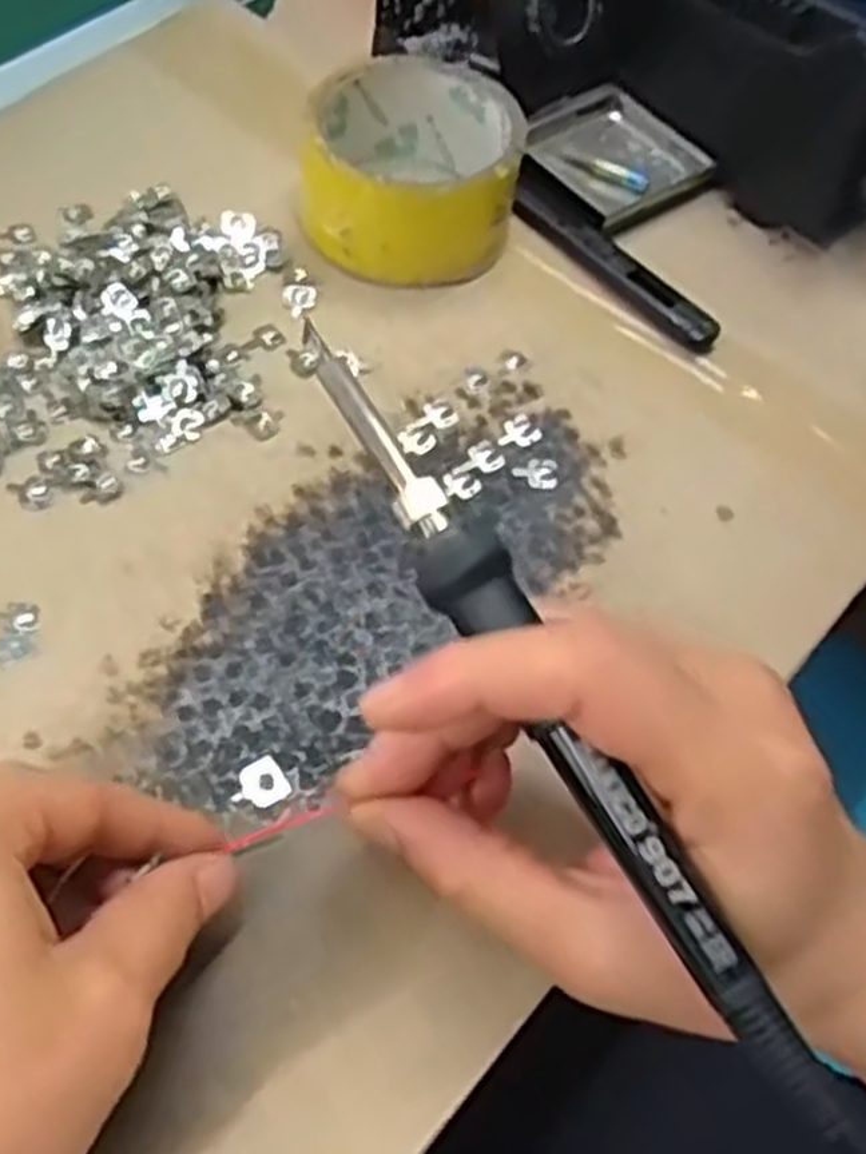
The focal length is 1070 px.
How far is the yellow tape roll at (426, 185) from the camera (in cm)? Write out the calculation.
Edge pixels: (413, 54), (413, 286)
Real size ≈ 9.5 cm
Apparent size = 286 - 54 = 232 px
Distance from the camera = focal length · real size / apparent size = 1070 · 9.5 / 232 = 43.8 cm
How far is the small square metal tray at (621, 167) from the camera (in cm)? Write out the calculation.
Edge pixels: (560, 101), (670, 206)
Real size ≈ 6.7 cm
Apparent size = √((670 - 560)² + (206 - 101)²) = 152 px
Distance from the camera = focal length · real size / apparent size = 1070 · 6.7 / 152 = 47.2 cm
